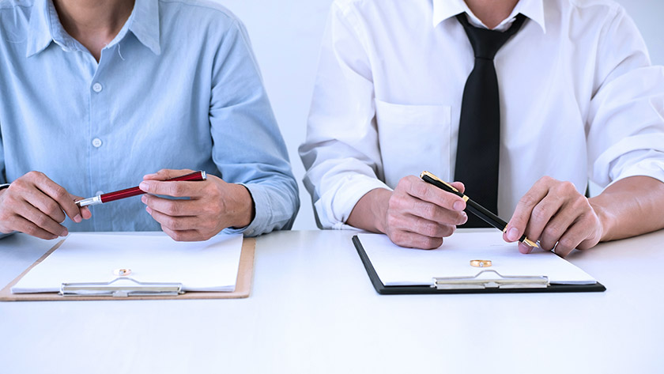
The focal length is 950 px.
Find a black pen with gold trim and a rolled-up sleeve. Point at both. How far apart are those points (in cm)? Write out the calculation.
Black pen with gold trim: at (473, 206), depth ≈ 97.5 cm
Rolled-up sleeve: at (341, 124), depth ≈ 125.4 cm
Gap in the image plane ≈ 16.8 cm
Depth gap = 125.4 - 97.5 = 27.9 cm
Total distance = √(gap in the image plane² + depth gap²) = √(16.8² + 27.9²) = 32.6 cm
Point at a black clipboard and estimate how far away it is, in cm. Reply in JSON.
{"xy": [433, 289], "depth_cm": 88.6}
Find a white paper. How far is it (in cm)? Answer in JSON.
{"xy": [462, 257], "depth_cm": 97.2}
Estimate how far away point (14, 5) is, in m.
1.182
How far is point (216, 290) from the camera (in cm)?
88.1
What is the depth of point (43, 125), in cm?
116.7
